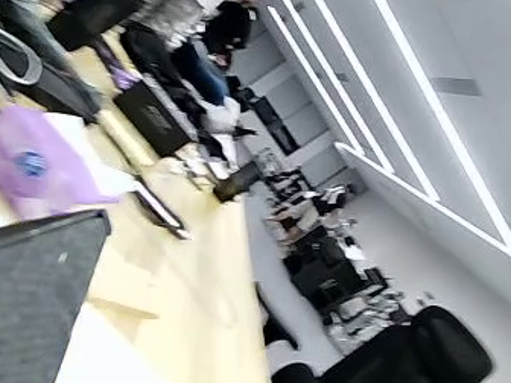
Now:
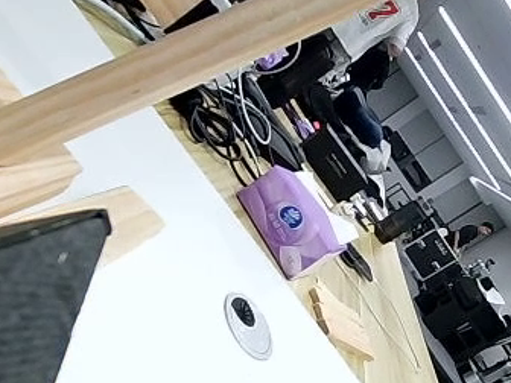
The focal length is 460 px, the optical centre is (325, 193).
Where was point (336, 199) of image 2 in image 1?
[159, 156]
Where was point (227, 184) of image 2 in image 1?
out of view
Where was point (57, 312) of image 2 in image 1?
on the gripper
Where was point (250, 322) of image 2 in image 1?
out of view
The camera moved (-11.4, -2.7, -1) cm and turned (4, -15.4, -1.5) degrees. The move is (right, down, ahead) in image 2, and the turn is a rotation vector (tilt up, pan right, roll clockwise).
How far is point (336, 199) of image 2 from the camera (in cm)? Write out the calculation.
Match in image 1: (159, 156)
Lens distortion: small
With the camera's turn undone = (159, 156) rotated by (-4, 15.4, 1.5) degrees = (290, 187)
Shift in x = 290 - 336 = -46 px
Pixels from centre = 290 - 325 = -35 px
Depth = (focal length × move right - pixels from centre × move ahead) / shift = (460 × (-11.4) - (-35) × (-1)) / (-46) = (-5244 - 35) / (-46) = -5279 / (-46) = 114.8 cm
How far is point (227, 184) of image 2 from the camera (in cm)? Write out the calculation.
Match in image 1: out of view, so can't triangulate
Depth by eye ≈ 53.1 cm
